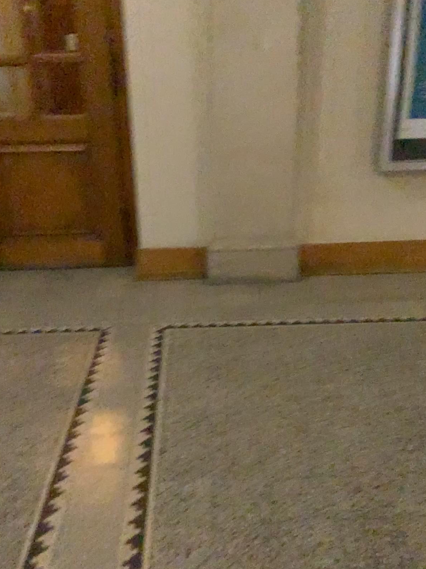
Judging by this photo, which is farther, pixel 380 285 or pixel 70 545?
pixel 380 285

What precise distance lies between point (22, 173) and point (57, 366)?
5.39 ft

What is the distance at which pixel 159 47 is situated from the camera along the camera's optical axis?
11.5 ft

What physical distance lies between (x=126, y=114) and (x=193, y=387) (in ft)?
6.08

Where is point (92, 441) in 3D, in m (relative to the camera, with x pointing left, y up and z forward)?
(0.48, -0.62, 2.26)

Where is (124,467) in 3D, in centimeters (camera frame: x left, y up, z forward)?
(33, -69, 212)

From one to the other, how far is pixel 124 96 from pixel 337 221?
1.62 m

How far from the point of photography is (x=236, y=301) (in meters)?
3.50

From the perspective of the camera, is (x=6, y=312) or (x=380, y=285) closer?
(x=6, y=312)

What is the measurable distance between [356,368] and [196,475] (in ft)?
3.47

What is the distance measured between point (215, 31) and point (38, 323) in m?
2.00

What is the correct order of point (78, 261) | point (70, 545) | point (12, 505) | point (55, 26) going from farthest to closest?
point (78, 261), point (55, 26), point (12, 505), point (70, 545)

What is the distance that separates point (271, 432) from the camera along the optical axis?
2.30 meters

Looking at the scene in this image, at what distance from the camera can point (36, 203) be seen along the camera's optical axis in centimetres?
394

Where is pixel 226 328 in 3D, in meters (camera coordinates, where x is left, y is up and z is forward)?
(-0.07, -0.25, 3.18)

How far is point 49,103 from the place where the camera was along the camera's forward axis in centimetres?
367

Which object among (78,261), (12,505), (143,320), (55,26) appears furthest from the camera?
(78,261)

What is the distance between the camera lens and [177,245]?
150 inches

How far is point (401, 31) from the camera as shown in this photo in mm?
3354

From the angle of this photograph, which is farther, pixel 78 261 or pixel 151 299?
pixel 78 261

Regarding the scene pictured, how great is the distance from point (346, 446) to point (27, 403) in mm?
1378

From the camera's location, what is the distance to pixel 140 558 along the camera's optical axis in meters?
1.74

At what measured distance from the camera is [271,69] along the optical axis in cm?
339
